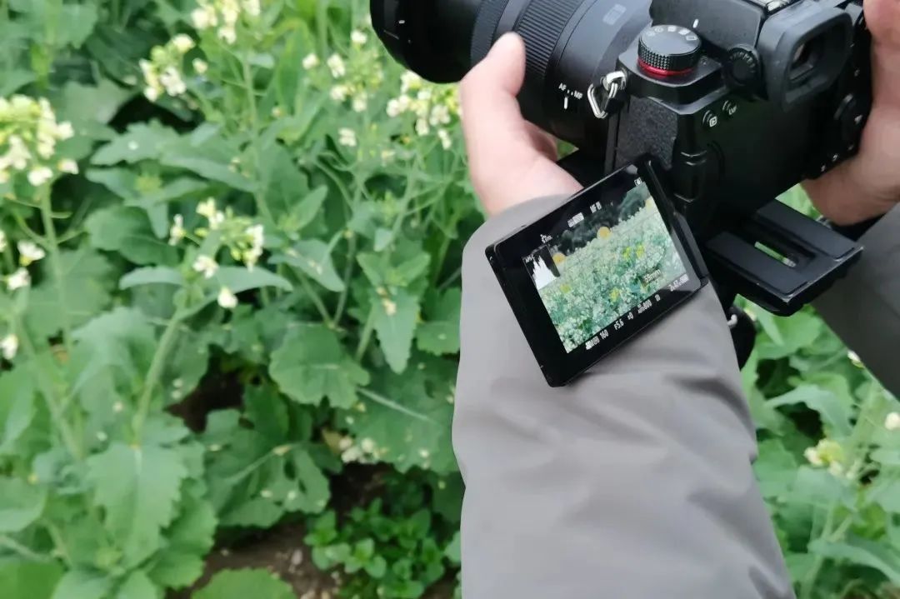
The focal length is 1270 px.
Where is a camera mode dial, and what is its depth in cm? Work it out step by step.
Location: (668, 50)
Edges: (637, 52), (701, 48)
Size in pixels = √((701 − 637)² + (52 − 48)²) = 64 px
Actual size ≈ 2.1 cm
Depth = focal length × actual size ÷ size in pixels = 1270 × 2.1 ÷ 64 = 41.7 cm
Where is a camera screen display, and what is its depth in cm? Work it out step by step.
Location: (598, 269)
Edges: (525, 336), (671, 204)
Size in pixels = √((671 − 525)² + (336 − 204)²) = 197 px
Actual size ≈ 6.3 cm
Depth = focal length × actual size ÷ size in pixels = 1270 × 6.3 ÷ 197 = 40.6 cm
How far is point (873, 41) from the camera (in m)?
0.461
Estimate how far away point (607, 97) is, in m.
0.430
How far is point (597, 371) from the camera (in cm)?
40.4
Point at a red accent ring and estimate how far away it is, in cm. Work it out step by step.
Location: (662, 70)
Edges: (637, 63), (689, 72)
Size in pixels = √((689 − 637)² + (72 − 63)²) = 53 px
Actual size ≈ 1.7 cm
Depth = focal length × actual size ÷ size in pixels = 1270 × 1.7 ÷ 53 = 40.7 cm
